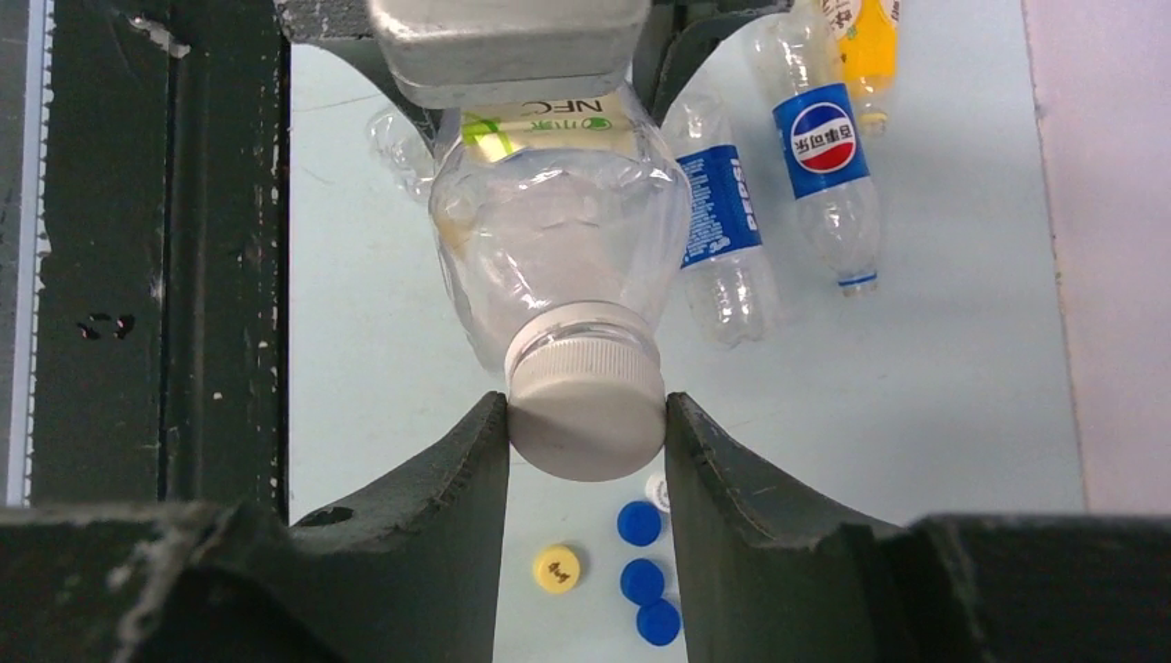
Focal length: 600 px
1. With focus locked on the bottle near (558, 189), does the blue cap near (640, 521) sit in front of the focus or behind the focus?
Behind the focus.
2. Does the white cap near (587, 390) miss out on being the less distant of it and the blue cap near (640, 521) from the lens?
No.
